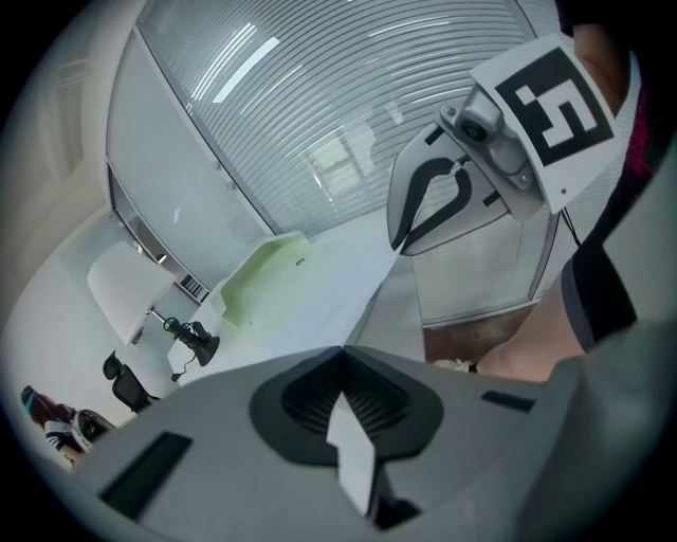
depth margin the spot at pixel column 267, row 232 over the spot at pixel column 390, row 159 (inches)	9.8
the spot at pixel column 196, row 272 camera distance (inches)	41.5
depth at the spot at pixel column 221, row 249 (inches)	31.1
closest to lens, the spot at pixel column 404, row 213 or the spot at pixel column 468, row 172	spot at pixel column 468, row 172
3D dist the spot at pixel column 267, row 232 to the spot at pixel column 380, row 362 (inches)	25.9
